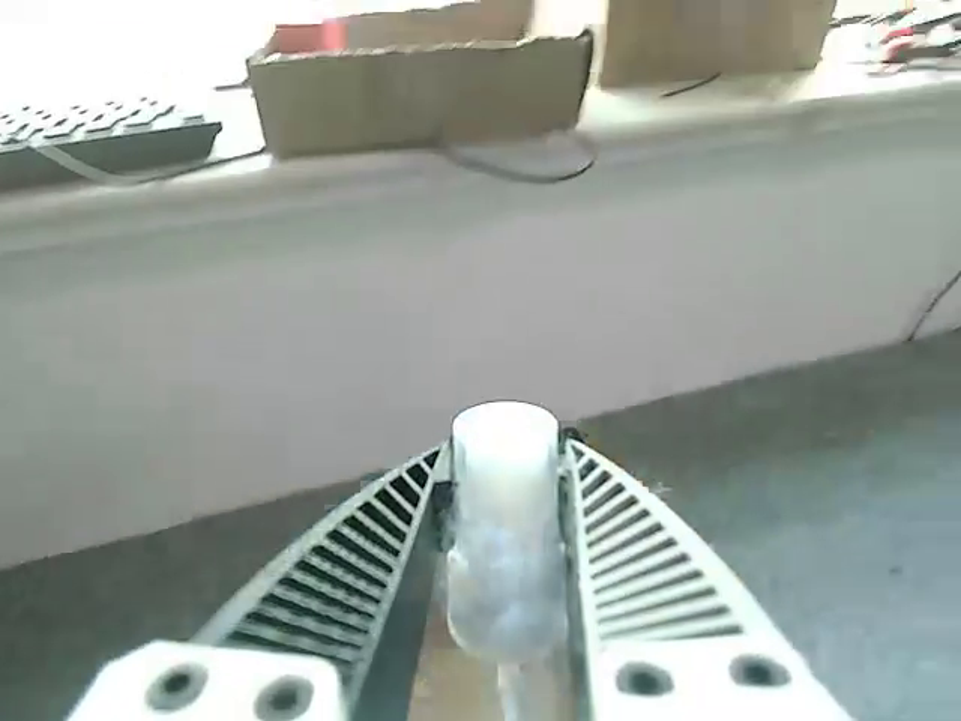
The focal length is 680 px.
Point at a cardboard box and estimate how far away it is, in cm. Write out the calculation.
Pixel: (448, 74)
Edge pixels: (254, 90), (589, 61)
Size in pixels = √((589 − 254)² + (90 − 61)²) = 336 px
Physical size ≈ 17.7 cm
Depth = focal length × physical size ÷ size in pixels = 680 × 17.7 ÷ 336 = 35.8 cm
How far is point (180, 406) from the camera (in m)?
0.473
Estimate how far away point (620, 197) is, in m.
0.490
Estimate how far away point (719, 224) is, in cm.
53.2
